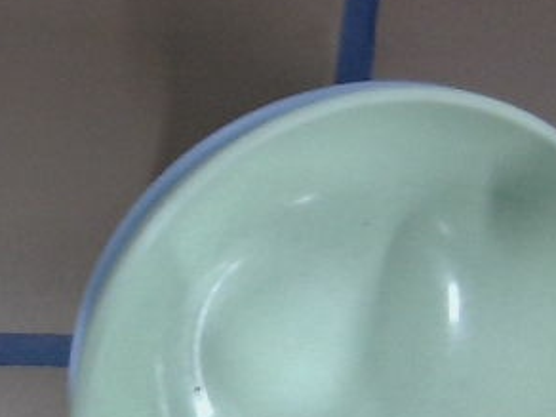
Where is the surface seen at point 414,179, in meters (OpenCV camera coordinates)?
(0.034, -0.007, 0.233)

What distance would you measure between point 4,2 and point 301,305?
0.377 feet

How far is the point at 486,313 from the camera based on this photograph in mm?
247

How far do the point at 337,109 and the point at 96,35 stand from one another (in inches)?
3.04

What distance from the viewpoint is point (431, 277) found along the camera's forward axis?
25.0 cm

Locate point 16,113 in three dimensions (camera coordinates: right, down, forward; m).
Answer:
(-0.071, -0.026, 0.234)

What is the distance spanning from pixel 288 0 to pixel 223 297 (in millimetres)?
82

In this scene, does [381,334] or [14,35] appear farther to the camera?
[381,334]

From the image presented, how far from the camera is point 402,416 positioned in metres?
0.256

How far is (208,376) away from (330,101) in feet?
0.293

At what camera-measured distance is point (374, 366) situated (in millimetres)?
256

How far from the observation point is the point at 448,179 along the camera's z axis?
9.04 inches

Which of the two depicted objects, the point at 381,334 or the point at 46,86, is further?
the point at 381,334

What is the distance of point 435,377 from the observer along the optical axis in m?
0.255

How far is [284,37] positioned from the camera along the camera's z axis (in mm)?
245

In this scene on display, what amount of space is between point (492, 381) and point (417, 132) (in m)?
0.078

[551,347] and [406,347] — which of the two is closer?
[551,347]

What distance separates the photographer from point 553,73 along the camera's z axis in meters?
0.262

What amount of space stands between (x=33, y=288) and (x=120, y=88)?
62 millimetres

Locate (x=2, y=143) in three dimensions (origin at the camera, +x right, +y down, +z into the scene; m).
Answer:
(-0.075, -0.018, 0.235)

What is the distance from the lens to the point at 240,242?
0.237 meters
